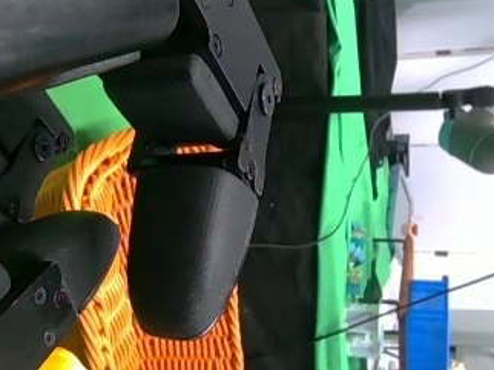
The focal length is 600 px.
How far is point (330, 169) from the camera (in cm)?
92.7
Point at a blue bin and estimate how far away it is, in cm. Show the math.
Location: (430, 321)
Edges: (405, 353), (450, 353)
Size in pixels = 450 - 405 = 45 px
Real size ≈ 7.7 cm
Depth = focal length · real size / size in pixels = 600 · 7.7 / 45 = 102.7 cm
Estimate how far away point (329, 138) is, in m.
0.900
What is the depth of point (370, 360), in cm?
108.3
